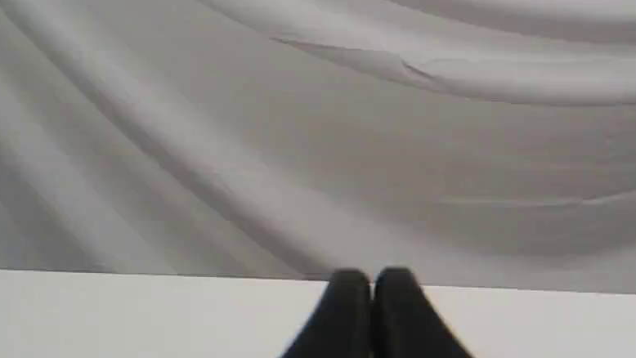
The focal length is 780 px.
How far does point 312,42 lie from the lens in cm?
119.2

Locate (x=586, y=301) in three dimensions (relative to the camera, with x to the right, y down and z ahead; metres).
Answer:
(0.258, 0.117, 0.735)

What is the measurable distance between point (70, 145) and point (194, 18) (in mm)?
295

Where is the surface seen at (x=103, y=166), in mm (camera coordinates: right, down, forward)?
(-345, -21, 1290)

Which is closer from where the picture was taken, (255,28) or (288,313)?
(288,313)

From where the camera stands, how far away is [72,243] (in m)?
1.344

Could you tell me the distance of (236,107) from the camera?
4.050 feet

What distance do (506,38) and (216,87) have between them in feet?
1.491

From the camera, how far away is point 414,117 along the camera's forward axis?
1235 millimetres

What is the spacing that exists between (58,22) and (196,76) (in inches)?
8.64

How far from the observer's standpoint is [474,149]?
1.269 m

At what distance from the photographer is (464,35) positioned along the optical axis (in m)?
1.181

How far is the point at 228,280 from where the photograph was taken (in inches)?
29.12

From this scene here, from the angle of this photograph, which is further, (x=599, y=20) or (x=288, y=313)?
(x=599, y=20)

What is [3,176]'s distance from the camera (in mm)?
1317

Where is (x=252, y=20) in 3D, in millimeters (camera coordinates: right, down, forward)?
(-99, -239, 1187)

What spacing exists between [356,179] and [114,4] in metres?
0.461

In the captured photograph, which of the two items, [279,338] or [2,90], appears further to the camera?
[2,90]

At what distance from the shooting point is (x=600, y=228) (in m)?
1.389

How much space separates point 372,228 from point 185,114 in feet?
1.193

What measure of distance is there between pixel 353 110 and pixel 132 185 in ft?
1.254
